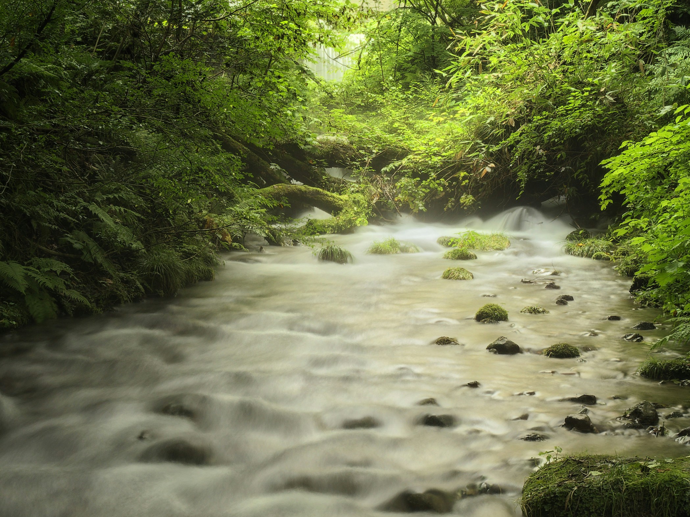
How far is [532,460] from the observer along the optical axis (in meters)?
4.91

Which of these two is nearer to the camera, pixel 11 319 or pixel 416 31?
pixel 11 319

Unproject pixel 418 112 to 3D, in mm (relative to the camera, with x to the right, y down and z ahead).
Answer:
(1834, -3558, 21244)

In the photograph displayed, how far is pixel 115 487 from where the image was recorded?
478 cm

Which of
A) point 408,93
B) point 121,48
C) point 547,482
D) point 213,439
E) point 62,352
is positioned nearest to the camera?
point 547,482

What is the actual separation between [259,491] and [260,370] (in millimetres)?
2313

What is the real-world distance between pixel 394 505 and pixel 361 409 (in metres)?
1.59

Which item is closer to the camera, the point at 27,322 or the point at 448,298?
the point at 27,322

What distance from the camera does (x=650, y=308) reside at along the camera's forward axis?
29.6ft

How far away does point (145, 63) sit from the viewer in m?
9.75

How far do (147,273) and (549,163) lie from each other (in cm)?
934

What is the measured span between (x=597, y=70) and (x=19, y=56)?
10.3 m

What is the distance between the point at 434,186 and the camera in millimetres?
18313

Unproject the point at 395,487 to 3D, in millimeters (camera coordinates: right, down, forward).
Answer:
(282, 1286, 4685)

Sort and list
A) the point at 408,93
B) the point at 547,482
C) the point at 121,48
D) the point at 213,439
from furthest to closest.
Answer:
1. the point at 408,93
2. the point at 121,48
3. the point at 213,439
4. the point at 547,482

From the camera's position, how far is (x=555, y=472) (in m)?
4.35

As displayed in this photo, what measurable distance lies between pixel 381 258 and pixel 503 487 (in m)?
9.37

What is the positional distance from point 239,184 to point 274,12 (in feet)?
7.73

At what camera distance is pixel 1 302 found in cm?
776

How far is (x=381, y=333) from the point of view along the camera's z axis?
333 inches

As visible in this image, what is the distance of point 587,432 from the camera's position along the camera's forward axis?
17.5 ft

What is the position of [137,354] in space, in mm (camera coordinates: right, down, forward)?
(-1816, 857, 7431)

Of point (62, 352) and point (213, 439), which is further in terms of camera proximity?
point (62, 352)
